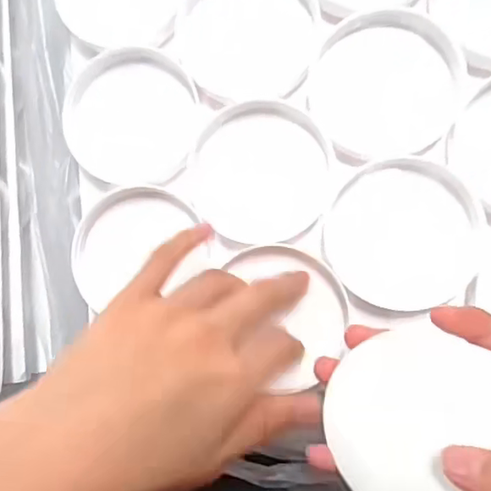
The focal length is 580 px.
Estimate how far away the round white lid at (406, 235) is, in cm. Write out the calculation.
Edge pixels: (321, 235), (489, 235)
Physical span ≈ 8.8 cm
Span in pixels = 489 - 321 = 168 px
Distance from the camera = focal length · physical span / span in pixels = 580 · 8.8 / 168 = 30.4 cm
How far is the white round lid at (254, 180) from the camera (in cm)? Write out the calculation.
Edge pixels: (190, 171), (333, 171)
Physical span ≈ 7.9 cm
Span in pixels = 333 - 190 = 143 px
Distance from the camera = focal length · physical span / span in pixels = 580 · 7.9 / 143 = 32.0 cm
